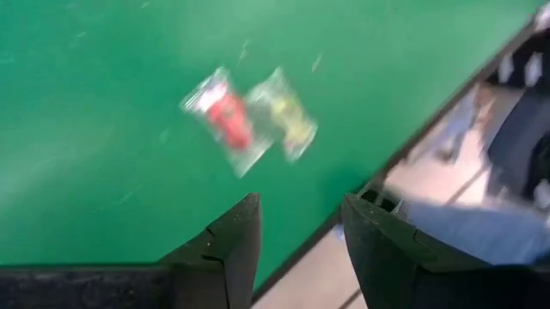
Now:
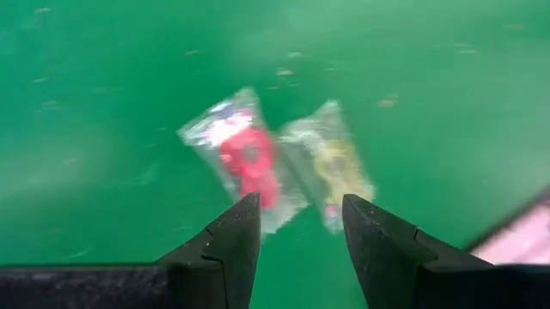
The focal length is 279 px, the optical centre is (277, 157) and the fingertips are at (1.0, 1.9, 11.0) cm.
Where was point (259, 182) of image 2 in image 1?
[237, 133]
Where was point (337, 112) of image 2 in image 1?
[281, 78]
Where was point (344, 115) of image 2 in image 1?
[286, 79]
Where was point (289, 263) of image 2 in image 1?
[264, 188]
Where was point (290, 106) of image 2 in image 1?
[246, 77]
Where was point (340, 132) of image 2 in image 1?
[285, 91]
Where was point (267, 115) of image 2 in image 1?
[236, 85]
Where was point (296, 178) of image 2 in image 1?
[261, 127]
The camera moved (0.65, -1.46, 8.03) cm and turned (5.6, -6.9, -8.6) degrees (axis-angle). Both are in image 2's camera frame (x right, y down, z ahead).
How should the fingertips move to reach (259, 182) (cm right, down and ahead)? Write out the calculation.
Match in image 1: (237, 133)
Lens distortion: small
With the camera's turn undone = (237, 133) rotated by (-5.6, 6.9, 8.6) degrees = (273, 157)
Disparity in y = 157 - 182 = -25 px
Pixels from centre = 157 - 157 = 0 px
Depth = (focal length * move down - pixels from centre * move ahead) / disparity = (279 * (-1.46) - 0 * 8.03) / (-25) = (-407.34 - 0) / (-25) = -407.34 / (-25) = 16.3 cm
Right of the camera = (x - centre x) * depth / focal length = (259 - 277) * 16.3 / 279 = -1.1 cm
Down from the camera = (y - centre y) * depth / focal length = (182 - 157) * 16.3 / 279 = 1.5 cm
From the fingertips = (right, down, depth) - fingertips = (-1.1, 1.5, 16.3) - (1.0, 1.9, 11.0) = (-2.1, -0.4, 5.3) cm
If I closed now, would that point be between the fingertips? no
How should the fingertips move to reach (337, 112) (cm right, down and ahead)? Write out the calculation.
Match in image 1: (281, 78)
Lens distortion: small
With the camera's turn undone = (281, 78) rotated by (-5.6, 6.9, 8.6) degrees = (324, 110)
Disparity in x = 324 - 337 = -13 px
Pixels from centre = 324 - 277 = 47 px
Depth = (focal length * move right - pixels from centre * move ahead) / disparity = (279 * 0.65 - 47 * 8.03) / (-13) = (181.35 - 377.41) / (-13) = -196.06 / (-13) = 15.1 cm
Right of the camera = (x - centre x) * depth / focal length = (337 - 277) * 15.1 / 279 = 3.2 cm
Down from the camera = (y - centre y) * depth / focal length = (112 - 157) * 15.1 / 279 = -2.4 cm
From the fingertips = (right, down, depth) - fingertips = (3.2, -2.4, 15.1) - (1.0, 1.9, 11.0) = (2.2, -4.3, 4.1) cm
If I closed now, would that point be between the fingertips? no
